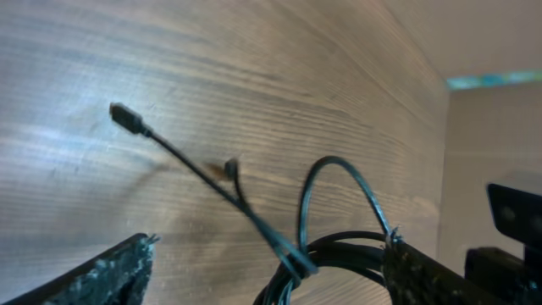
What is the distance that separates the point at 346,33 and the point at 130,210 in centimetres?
41.2

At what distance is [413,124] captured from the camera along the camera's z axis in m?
0.676

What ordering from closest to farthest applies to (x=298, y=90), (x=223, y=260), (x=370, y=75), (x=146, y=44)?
1. (x=146, y=44)
2. (x=223, y=260)
3. (x=298, y=90)
4. (x=370, y=75)

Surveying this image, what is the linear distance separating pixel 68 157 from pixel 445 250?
96.7 cm

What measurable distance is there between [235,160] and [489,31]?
0.649 meters

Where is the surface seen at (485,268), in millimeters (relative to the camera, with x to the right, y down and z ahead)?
(149, 80, 190)

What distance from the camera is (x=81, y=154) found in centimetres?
20.7

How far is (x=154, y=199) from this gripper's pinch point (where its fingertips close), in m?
0.183

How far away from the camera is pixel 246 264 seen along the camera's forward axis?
0.322 metres

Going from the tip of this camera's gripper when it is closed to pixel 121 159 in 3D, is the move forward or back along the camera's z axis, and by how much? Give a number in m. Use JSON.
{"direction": "forward", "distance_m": 0.131}

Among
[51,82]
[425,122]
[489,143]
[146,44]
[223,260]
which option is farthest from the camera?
[489,143]

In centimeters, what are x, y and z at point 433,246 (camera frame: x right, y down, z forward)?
(48.1, 28.1, 81.5)

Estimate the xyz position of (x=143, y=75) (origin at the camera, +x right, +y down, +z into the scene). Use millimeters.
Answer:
(-111, -66, 236)

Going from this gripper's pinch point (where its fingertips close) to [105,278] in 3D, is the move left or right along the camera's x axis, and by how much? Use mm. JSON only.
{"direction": "left", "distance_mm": 42}

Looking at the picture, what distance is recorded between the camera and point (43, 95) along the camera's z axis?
0.190 m

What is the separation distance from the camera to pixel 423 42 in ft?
2.188

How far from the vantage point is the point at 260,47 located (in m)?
0.326

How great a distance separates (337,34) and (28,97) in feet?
1.308

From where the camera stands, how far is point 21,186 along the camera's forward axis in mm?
184

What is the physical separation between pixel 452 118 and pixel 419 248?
433mm

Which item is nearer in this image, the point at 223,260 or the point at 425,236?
the point at 223,260

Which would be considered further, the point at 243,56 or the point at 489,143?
the point at 489,143

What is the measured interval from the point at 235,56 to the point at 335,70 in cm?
19.7

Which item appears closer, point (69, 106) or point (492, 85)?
point (69, 106)

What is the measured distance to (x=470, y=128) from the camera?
2.731ft

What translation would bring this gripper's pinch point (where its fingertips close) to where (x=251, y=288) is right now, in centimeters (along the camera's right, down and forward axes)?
(-2.4, 12.8, 23.2)

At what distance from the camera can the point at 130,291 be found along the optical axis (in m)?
0.084
